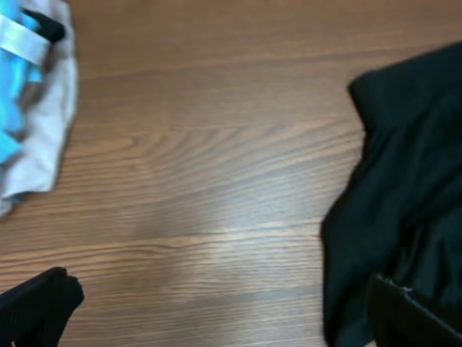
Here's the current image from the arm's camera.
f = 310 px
sideways offset of the dark fabric @ (425, 223) from fingertips	Right 24 cm.
the dark fabric @ (425, 223) observed depth	36 cm.
